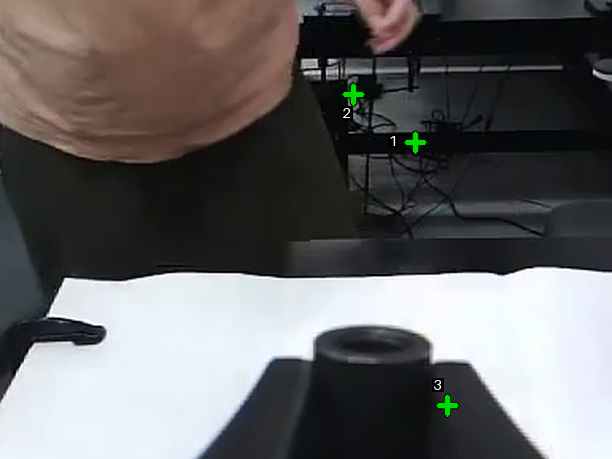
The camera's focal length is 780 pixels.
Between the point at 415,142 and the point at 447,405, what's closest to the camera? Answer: The point at 447,405.
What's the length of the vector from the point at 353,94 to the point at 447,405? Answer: 280.8 centimetres.
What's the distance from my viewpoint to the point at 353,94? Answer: 285.5 centimetres.
